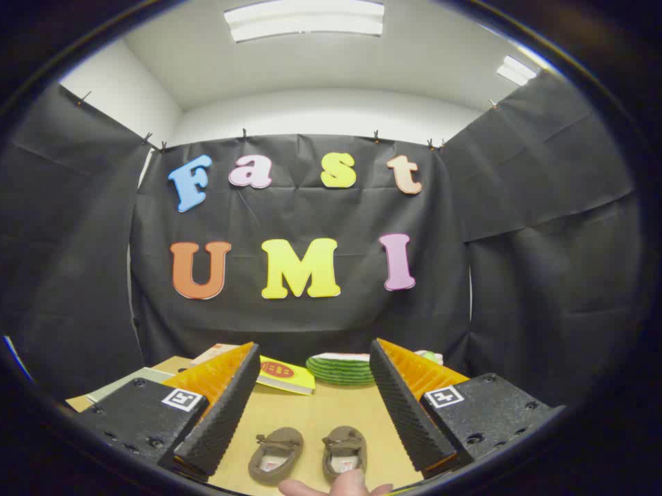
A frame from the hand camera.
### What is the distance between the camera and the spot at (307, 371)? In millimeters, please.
Approximately 683 mm

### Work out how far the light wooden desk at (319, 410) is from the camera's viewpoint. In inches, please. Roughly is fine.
Approximately 18 in

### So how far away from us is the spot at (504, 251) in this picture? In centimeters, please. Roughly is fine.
Approximately 78 cm

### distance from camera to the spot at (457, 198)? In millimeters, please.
Approximately 1069 mm

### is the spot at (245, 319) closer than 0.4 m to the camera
No

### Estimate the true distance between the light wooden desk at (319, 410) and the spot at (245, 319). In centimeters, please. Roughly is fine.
Approximately 56 cm

